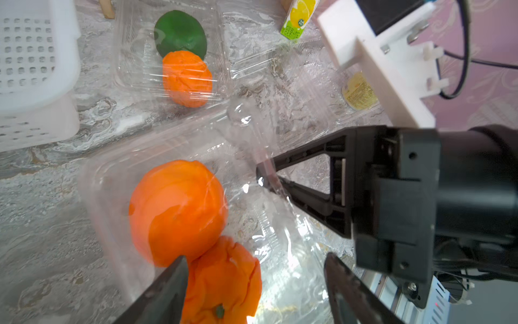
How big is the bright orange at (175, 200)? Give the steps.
Physical size ≈ 7.1 cm
Edges: (167, 163), (188, 261)
Apparent size = sqrt((188 - 167)^2 + (261 - 163)^2) = 100 px
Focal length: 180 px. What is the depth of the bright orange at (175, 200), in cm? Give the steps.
Depth = focal length * physical size / apparent size = 180 * 7.1 / 100 = 12.8 cm
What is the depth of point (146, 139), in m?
0.24
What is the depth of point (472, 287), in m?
0.31
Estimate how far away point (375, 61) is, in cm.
9.8
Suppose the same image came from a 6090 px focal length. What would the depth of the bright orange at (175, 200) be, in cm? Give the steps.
Depth = focal length * physical size / apparent size = 6090 * 7.1 / 100 = 432.4 cm
